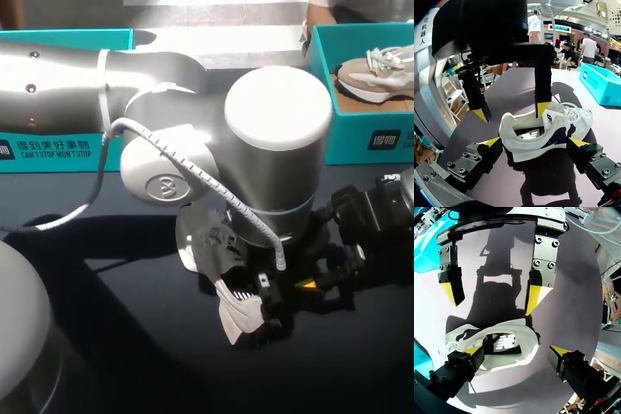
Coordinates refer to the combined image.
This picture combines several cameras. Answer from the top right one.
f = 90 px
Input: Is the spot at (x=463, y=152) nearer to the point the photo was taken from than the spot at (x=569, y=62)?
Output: yes
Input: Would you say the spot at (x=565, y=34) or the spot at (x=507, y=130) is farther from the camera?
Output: the spot at (x=565, y=34)
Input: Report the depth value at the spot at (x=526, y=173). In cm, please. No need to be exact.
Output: ~17 centimeters
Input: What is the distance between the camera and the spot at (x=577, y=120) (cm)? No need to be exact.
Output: ~18 centimeters
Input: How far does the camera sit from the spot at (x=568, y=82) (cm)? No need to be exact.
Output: ~54 centimeters
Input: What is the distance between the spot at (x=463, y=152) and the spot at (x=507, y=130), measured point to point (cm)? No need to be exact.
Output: ~20 centimeters
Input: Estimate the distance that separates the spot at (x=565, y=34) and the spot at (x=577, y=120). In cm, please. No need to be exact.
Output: ~698 centimeters
